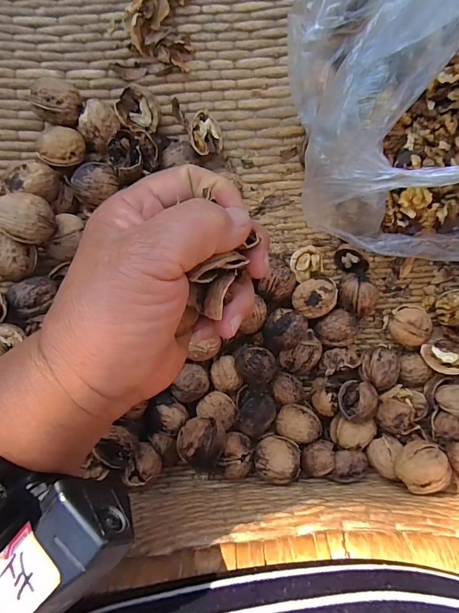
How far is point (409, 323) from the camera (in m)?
0.292
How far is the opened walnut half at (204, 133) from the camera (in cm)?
29.2
